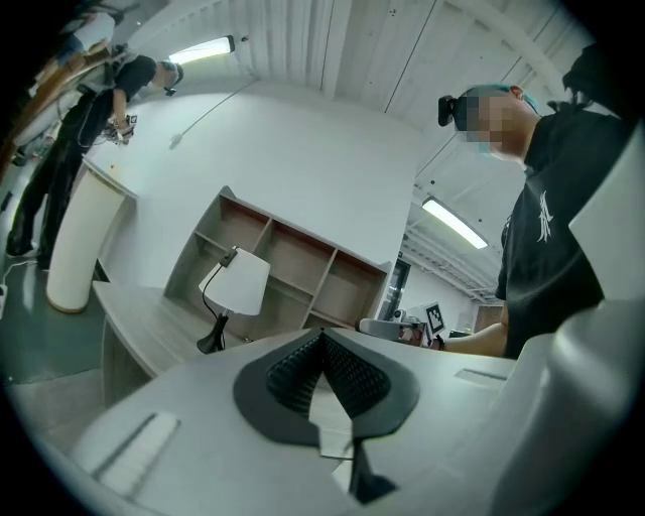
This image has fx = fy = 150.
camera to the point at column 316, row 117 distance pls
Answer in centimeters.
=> Close to 101.9 centimeters.
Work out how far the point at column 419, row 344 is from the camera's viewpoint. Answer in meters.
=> 0.238 meters.
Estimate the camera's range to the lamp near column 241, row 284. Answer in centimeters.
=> Roughly 40.2 centimeters.
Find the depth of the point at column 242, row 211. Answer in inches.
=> It's roughly 27.5 inches from the lens.
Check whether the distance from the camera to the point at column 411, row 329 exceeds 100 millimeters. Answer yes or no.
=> yes
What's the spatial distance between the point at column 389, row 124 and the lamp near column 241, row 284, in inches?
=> Looks like 69.0 inches.
